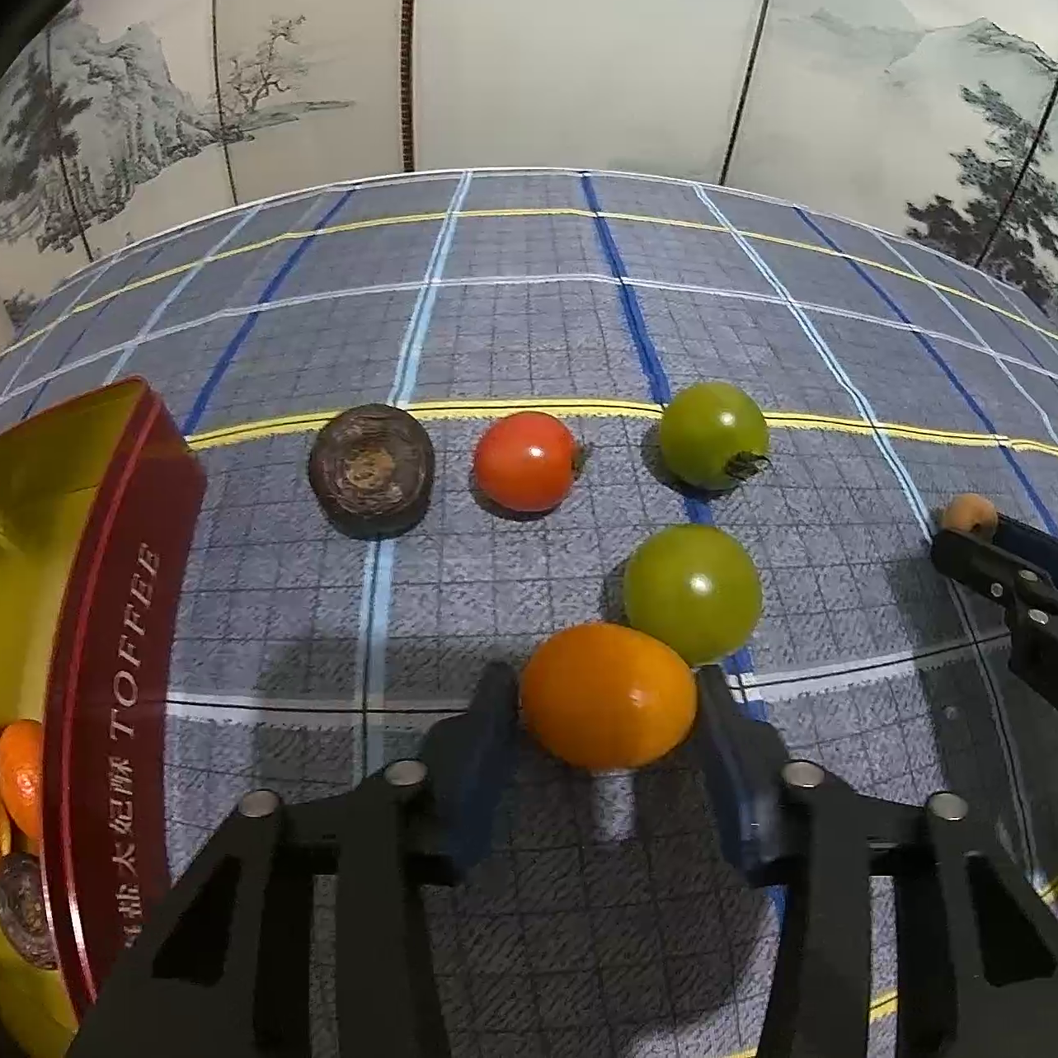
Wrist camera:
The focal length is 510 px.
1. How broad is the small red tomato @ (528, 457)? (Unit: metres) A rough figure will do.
0.03
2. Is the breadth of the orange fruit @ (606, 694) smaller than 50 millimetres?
yes
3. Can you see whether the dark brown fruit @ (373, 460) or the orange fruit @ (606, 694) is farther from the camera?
dark brown fruit
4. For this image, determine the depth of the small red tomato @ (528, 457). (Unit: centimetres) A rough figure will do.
14
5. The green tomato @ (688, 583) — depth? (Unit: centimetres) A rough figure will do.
12
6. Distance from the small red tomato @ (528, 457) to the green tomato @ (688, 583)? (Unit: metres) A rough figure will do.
0.06
